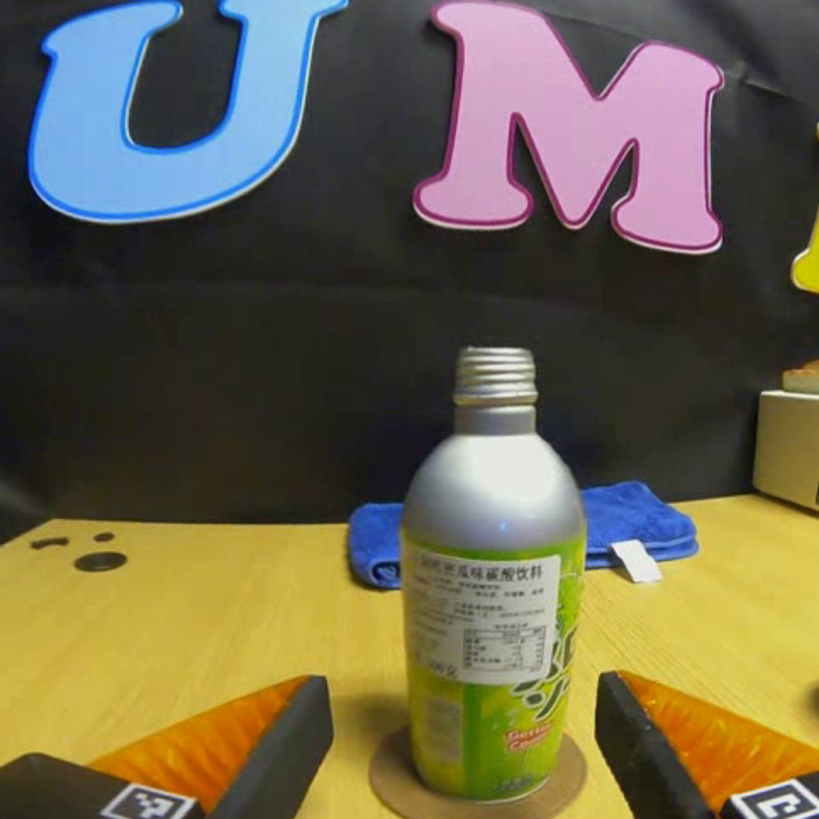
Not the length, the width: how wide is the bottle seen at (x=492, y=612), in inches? around 2.2 in
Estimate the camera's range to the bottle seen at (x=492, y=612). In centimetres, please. around 15.1 cm
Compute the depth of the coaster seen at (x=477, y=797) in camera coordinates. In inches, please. around 6.4 in
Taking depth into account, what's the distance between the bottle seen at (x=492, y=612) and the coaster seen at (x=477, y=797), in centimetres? around 10.1 cm
